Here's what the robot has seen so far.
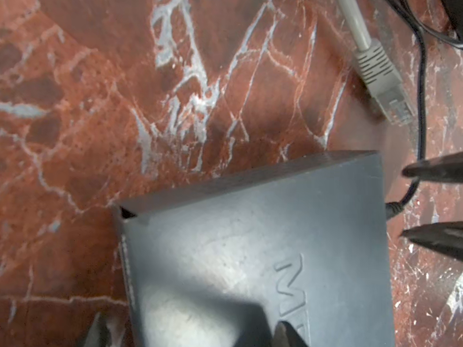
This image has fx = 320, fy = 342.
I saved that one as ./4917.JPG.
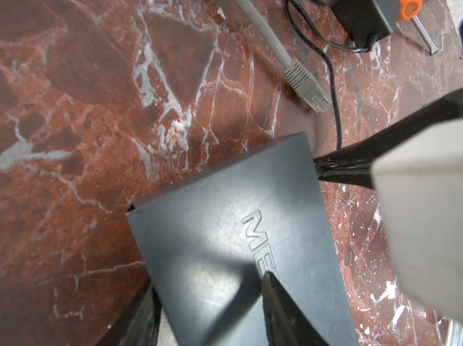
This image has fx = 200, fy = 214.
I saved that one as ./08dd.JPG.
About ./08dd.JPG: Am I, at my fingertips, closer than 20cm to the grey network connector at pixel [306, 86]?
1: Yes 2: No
1
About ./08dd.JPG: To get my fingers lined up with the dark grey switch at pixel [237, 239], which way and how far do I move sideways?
Right: 1.2cm.
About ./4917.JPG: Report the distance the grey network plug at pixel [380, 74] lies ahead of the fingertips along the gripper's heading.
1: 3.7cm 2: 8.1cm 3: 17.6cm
2
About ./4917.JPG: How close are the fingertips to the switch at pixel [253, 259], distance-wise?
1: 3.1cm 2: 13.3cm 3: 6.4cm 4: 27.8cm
1
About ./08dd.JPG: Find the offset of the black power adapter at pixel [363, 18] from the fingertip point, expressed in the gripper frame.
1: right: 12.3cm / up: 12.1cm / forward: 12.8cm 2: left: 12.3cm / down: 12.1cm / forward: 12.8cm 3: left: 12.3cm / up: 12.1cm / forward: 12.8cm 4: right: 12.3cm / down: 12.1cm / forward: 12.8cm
1
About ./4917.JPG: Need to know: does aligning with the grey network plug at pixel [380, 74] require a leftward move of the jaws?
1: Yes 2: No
2
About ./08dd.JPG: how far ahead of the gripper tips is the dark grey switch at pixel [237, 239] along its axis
0.5cm.
